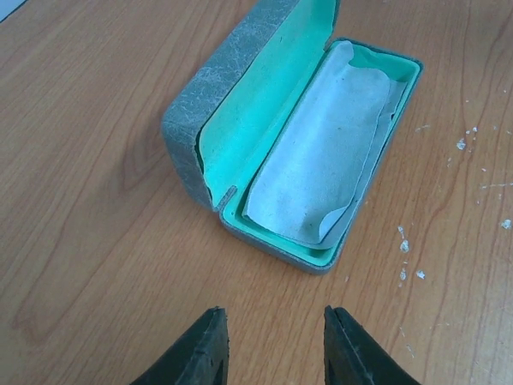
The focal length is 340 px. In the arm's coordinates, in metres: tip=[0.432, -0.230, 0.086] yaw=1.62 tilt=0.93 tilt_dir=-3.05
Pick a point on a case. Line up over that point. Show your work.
Case: pixel (259, 49)
Spot straight below the gripper: (284, 353)
Offset right in the picture ≈ -0.006 m
Offset up in the picture ≈ 0.105 m
Picture right, in the arm's axes = (cos(yaw), sin(yaw)) = (cos(1.62), sin(1.62)) = (-0.049, 0.999)
Picture up, in the arm's axes = (-sin(yaw), cos(yaw)) = (-0.999, -0.049)
Move = offset right × picture right + offset up × picture up = -0.006 × (-0.049, 0.999) + 0.105 × (-0.999, -0.049) = (-0.105, -0.011) m
Target = tip + move = (0.432, -0.230) + (-0.105, -0.011) = (0.327, -0.241) m
Distance to move = √((-0.105)² + (-0.011)²) = 0.106 m
Lined up before moving (within 0.02 m)? 0.106 ≥ 0.02, so no
